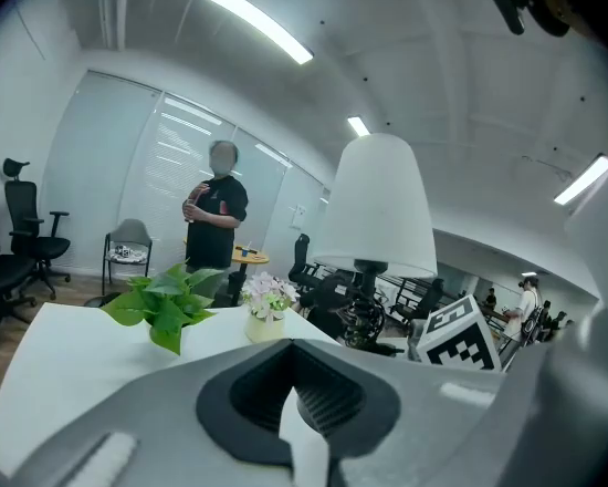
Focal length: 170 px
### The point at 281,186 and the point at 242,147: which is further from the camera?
the point at 281,186

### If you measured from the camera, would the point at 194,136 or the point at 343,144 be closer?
the point at 194,136

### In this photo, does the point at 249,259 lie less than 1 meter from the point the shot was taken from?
no

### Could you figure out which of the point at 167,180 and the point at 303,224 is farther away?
the point at 303,224

